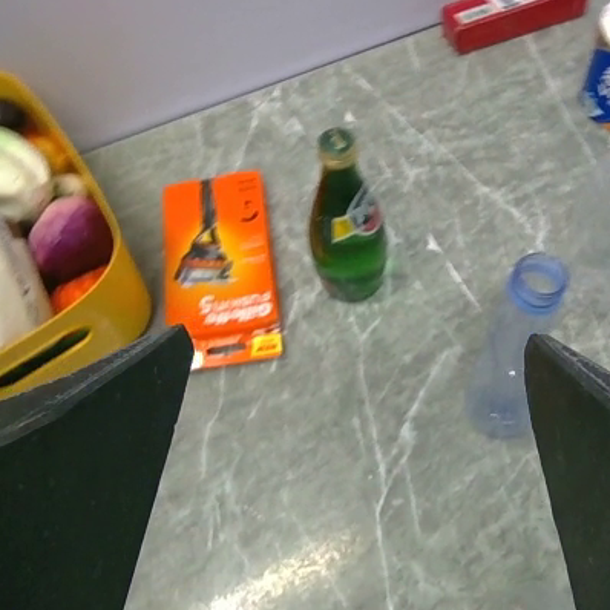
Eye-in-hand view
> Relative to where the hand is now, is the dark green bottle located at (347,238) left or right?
Left.
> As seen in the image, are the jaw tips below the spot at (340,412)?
No.
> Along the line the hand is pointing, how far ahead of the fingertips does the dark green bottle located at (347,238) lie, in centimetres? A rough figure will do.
24 centimeters.
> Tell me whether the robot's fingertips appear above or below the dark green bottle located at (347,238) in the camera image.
Below.
